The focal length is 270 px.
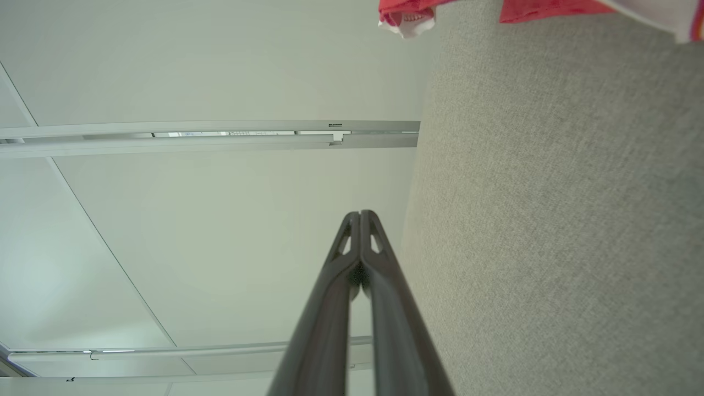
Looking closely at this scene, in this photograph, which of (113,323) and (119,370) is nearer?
(113,323)

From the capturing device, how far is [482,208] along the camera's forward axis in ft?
0.728

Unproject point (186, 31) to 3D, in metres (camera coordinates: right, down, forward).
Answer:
(-0.355, -0.355, 0.563)

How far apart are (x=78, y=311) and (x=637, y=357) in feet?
5.095

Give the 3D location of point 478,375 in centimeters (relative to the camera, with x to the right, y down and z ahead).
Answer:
(10.9, 15.5, 23.2)

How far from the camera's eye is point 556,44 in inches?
5.82

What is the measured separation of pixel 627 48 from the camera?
112 mm

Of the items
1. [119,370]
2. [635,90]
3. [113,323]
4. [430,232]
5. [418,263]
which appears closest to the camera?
[635,90]

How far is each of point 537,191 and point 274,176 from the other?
692 millimetres

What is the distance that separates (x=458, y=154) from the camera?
10.33 inches

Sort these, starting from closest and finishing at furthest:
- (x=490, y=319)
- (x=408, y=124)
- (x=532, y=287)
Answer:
(x=532, y=287)
(x=490, y=319)
(x=408, y=124)

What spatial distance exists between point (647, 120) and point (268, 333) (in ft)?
4.368

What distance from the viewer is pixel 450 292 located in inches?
11.10

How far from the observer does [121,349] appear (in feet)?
3.858

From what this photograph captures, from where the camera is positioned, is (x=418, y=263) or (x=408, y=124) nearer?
(x=418, y=263)

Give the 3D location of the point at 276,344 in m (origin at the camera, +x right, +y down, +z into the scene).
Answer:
(-0.345, 0.666, 1.224)

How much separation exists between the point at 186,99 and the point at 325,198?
0.434 meters

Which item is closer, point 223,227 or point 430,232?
point 430,232

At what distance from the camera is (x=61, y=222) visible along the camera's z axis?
0.787 meters

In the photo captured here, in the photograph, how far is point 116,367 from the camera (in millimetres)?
1250

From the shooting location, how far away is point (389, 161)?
0.770 meters

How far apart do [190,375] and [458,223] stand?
1.669 meters

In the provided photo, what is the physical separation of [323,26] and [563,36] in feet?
1.824
